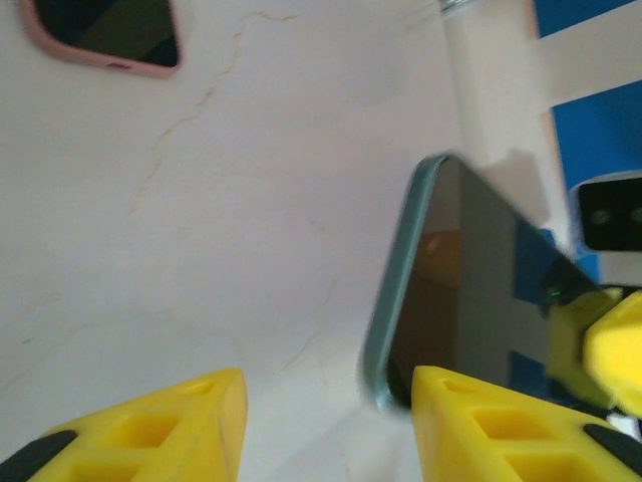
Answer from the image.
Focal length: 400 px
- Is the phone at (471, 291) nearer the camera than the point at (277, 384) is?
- Yes.
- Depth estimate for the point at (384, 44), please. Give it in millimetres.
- 458mm from the camera.
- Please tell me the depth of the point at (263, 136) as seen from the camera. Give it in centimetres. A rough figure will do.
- Estimated at 28cm.
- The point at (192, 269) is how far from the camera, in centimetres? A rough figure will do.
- 22cm or so.
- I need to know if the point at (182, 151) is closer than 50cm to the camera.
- Yes.
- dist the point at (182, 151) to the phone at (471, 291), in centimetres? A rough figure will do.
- I'd say 18cm.
